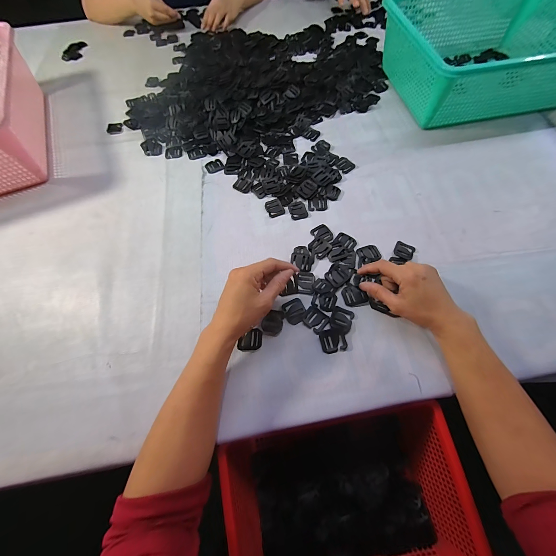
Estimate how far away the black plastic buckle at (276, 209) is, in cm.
47.0
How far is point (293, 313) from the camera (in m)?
0.380
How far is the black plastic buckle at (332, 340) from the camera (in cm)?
36.1
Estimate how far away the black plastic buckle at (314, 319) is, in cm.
37.6
